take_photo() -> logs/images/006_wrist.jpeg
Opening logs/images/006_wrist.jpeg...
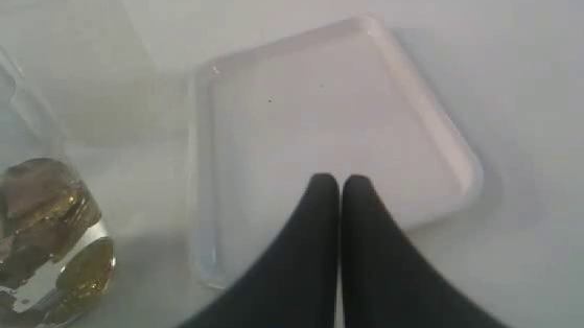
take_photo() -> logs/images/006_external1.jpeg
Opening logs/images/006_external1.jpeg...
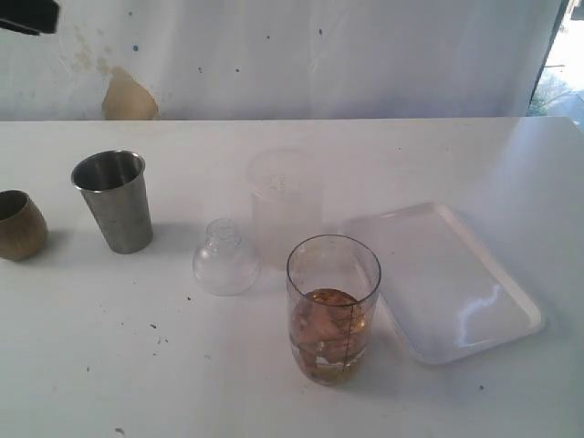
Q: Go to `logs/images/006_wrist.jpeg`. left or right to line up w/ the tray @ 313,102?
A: left
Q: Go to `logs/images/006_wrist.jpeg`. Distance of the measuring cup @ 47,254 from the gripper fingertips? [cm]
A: 24 cm
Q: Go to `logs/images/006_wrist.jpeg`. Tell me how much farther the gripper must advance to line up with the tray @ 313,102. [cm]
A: 30 cm
